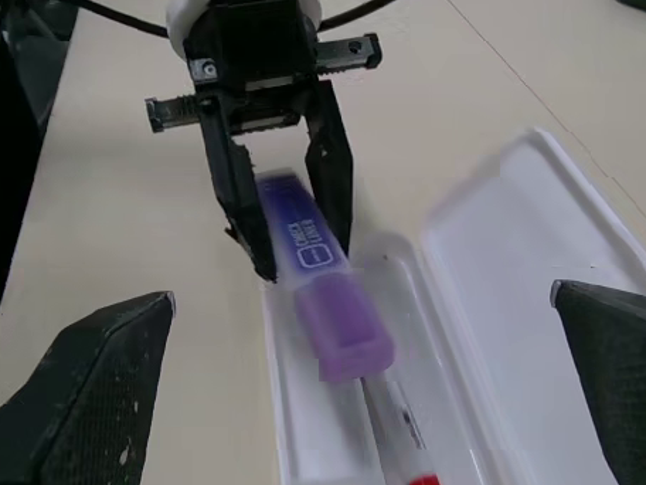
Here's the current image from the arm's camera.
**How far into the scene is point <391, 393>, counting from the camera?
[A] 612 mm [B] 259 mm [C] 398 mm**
B

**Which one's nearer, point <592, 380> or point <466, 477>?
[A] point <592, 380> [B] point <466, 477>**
A

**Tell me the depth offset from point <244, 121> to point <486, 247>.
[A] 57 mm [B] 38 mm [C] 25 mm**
B

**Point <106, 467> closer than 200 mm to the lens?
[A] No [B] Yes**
B

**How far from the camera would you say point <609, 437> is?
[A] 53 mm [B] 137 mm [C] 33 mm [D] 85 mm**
D

